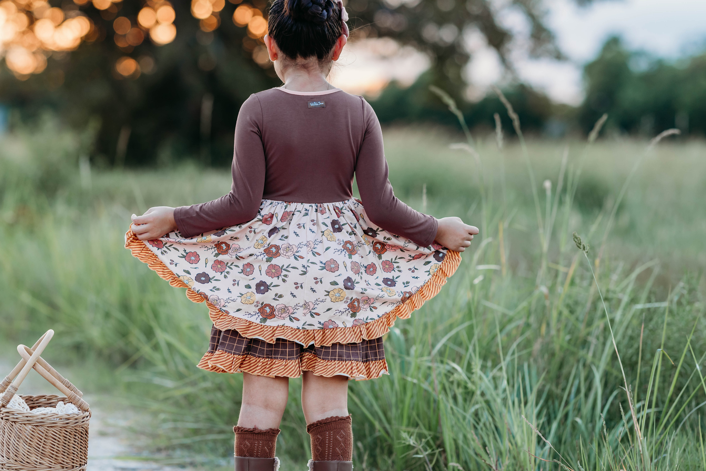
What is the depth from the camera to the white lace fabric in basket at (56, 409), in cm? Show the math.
Edge pixels: (9, 401), (80, 412)
Actual span across the line of sight ≈ 14.2 cm
Span in pixels = √((80 − 9)² + (412 − 401)²) = 72 px
Focal length ≈ 1890 px
Depth = focal length × actual span / span in pixels = 1890 × 14.2 / 72 = 372.8 cm
